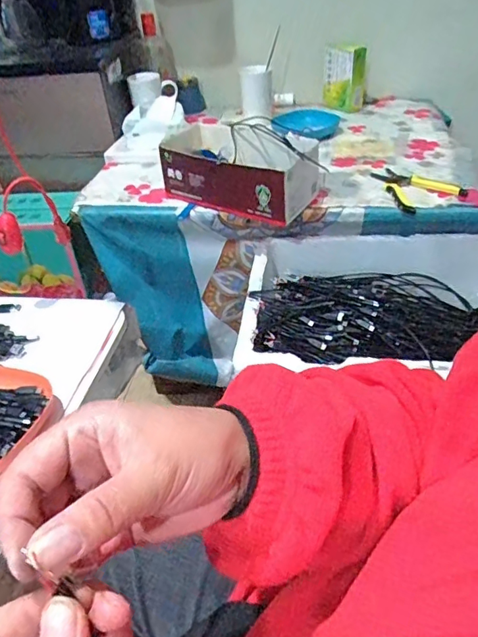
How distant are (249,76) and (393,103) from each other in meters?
0.372

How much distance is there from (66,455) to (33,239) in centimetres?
90.0

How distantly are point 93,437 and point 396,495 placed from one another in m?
0.188

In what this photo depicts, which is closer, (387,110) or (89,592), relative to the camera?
(89,592)

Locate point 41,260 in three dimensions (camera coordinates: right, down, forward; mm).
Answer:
(-418, -122, 1061)

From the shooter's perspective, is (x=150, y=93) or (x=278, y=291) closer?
(x=278, y=291)

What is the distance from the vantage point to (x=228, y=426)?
0.856 feet

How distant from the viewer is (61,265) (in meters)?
1.062

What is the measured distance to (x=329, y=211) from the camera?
0.826 metres

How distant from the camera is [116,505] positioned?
204 millimetres

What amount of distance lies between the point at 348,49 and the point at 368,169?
1.134 feet

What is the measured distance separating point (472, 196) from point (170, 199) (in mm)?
503

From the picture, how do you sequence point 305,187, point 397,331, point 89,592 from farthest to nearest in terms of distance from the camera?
point 305,187 > point 397,331 > point 89,592

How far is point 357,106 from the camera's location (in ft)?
3.810

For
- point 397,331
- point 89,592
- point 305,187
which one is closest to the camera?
point 89,592

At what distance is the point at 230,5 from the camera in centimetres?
112.6

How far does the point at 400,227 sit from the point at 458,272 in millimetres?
140

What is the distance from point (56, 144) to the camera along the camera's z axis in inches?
42.48

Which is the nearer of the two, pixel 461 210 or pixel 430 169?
pixel 461 210

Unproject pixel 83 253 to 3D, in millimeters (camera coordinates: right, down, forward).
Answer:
(-321, -135, 1034)

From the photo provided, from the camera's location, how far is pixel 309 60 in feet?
3.804

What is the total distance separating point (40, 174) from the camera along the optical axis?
1125 mm

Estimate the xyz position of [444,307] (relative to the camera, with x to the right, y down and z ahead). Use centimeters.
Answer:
(34.1, -1.8, 83.2)
